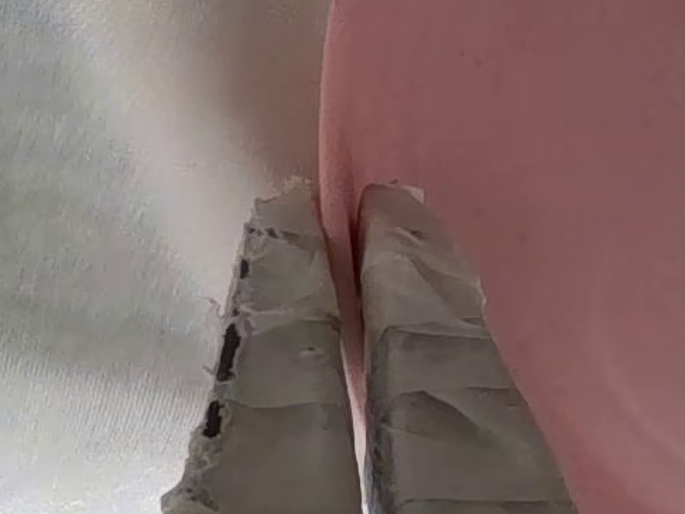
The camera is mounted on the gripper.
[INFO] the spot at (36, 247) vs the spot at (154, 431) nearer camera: spot at (36, 247)
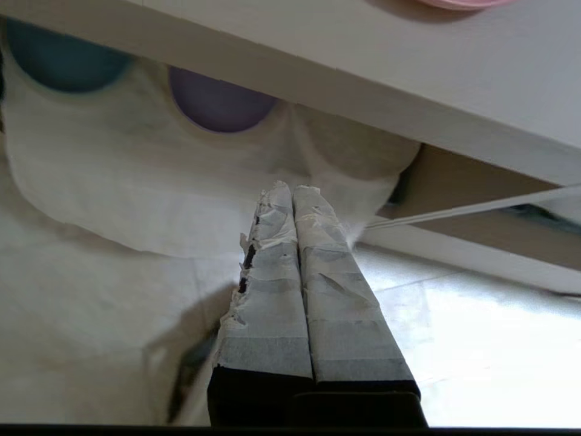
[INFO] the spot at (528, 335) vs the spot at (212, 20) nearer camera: spot at (212, 20)
